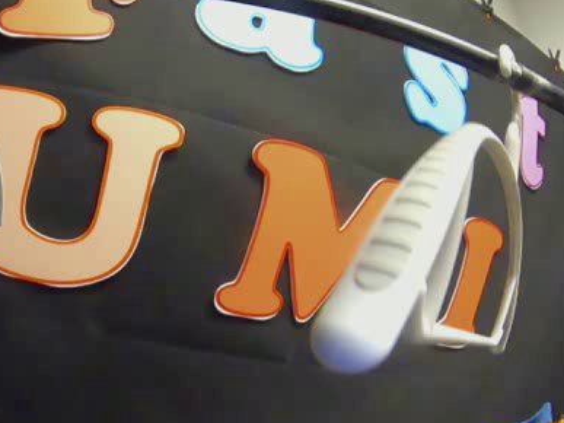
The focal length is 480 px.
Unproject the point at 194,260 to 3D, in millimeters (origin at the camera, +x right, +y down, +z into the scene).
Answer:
(-127, 80, 665)

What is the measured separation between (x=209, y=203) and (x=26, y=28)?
0.400 m

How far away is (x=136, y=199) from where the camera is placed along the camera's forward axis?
2.059 feet

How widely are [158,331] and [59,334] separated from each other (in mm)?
147

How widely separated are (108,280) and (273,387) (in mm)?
336

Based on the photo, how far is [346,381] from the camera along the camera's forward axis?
781 millimetres

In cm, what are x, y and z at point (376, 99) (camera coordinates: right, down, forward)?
(19.0, -22.4, 83.0)

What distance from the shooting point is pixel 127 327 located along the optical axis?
623 millimetres

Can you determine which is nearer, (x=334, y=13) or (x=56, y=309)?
(x=334, y=13)

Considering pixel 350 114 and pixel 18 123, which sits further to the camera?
pixel 350 114

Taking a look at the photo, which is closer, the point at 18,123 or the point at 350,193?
the point at 18,123

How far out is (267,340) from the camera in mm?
713

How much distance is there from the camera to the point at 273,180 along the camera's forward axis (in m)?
0.720

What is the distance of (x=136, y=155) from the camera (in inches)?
24.69

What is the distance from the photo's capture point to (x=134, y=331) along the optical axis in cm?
62.8

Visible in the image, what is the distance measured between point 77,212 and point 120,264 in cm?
10.4

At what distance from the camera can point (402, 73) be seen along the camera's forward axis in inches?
33.95

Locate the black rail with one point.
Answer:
[295, 0]
